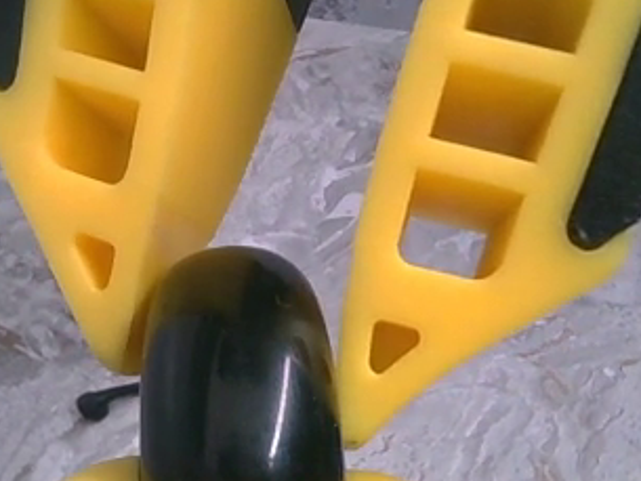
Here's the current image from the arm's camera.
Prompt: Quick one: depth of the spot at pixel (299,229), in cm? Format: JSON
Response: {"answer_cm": 49.0}

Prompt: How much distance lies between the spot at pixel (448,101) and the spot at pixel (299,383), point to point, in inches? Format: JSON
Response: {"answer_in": 1.4}

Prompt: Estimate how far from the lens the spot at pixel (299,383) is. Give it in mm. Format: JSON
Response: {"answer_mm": 79}

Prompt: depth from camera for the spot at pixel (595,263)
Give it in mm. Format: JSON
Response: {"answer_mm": 90}

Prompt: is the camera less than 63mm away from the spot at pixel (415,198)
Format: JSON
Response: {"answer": false}

